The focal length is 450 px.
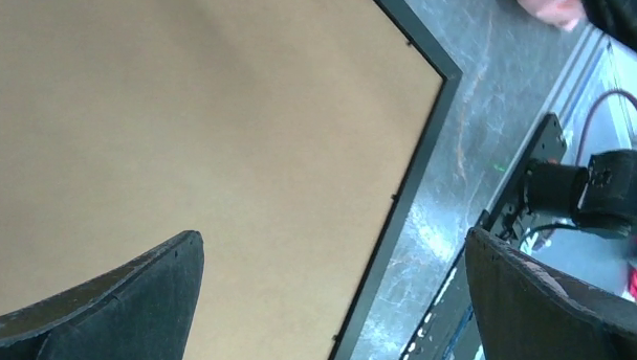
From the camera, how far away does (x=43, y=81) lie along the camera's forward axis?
0.21 metres

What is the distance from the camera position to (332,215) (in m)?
0.33

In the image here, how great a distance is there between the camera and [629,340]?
0.205ft

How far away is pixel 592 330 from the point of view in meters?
0.07

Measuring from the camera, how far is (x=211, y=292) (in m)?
0.28

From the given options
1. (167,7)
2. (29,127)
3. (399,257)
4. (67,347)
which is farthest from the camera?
(399,257)

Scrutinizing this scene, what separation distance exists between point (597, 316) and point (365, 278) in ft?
0.96

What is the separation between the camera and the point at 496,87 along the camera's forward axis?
48.6 centimetres

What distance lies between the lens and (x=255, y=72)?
0.28 meters

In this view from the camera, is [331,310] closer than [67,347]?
No

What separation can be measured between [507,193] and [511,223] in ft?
0.12

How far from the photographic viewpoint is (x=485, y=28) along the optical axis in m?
0.46

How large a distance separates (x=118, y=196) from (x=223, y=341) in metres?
0.11

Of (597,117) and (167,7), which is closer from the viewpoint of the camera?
(167,7)

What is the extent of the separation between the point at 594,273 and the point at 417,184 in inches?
20.57

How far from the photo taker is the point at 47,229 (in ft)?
0.73

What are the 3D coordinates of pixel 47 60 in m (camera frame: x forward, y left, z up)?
(0.215, 0.126, 0.056)

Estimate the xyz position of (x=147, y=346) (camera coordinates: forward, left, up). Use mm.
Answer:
(106, 39, -39)

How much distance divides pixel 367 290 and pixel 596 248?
1.789 ft

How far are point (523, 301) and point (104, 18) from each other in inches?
8.88

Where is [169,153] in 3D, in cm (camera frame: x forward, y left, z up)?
(25.4, 8.2, 1.5)

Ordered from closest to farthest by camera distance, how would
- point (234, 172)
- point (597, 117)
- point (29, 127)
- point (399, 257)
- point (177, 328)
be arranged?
point (177, 328) → point (29, 127) → point (234, 172) → point (399, 257) → point (597, 117)

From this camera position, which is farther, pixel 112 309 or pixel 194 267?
pixel 194 267
